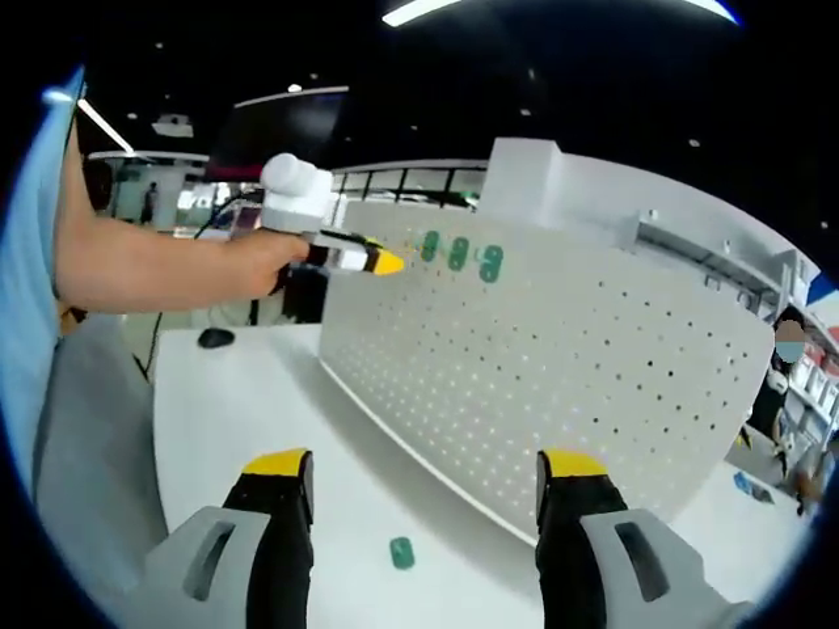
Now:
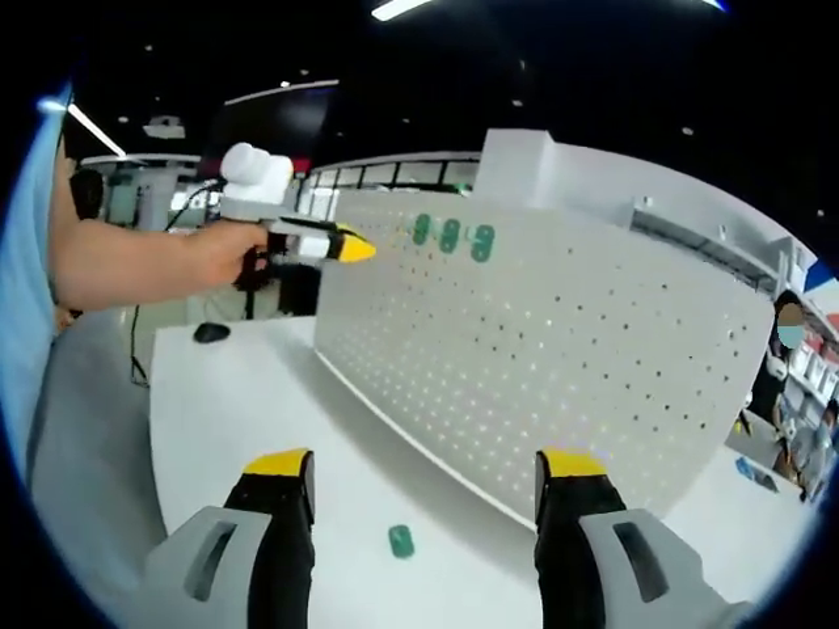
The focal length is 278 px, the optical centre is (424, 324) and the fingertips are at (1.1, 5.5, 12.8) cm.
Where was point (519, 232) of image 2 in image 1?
[527, 253]
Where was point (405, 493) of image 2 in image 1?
[407, 507]
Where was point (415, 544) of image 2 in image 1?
[415, 556]
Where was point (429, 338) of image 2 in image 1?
[434, 355]
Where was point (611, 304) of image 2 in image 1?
[614, 328]
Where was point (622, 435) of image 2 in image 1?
[620, 456]
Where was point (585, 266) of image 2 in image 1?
[589, 288]
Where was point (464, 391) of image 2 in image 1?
[468, 408]
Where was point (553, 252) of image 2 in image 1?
[559, 273]
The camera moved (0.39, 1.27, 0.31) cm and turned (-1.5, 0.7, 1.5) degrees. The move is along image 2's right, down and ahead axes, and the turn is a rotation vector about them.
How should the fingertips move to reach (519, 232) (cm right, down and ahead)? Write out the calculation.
Match in image 1: (527, 253)
Lens distortion: too large to triangulate
Estimated depth ≈ 28.0 cm
Right of the camera ≈ 10.4 cm
Down from the camera ≈ -10.1 cm
Offset = (right, down, depth) - fingertips = (10.4, -10.1, 28.0) - (1.1, 5.5, 12.8) = (9.3, -15.6, 15.2) cm
Is that point where the fingertips would close? no
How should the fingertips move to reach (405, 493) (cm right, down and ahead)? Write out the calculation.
Match in image 1: (407, 507)
Lens distortion: too large to triangulate
Estimated depth ≈ 31.4 cm
Right of the camera ≈ -2.4 cm
Down from the camera ≈ 22.0 cm
Offset = (right, down, depth) - fingertips = (-2.4, 22.0, 31.4) - (1.1, 5.5, 12.8) = (-3.5, 16.5, 18.6) cm
Is that point where the fingertips would close? no
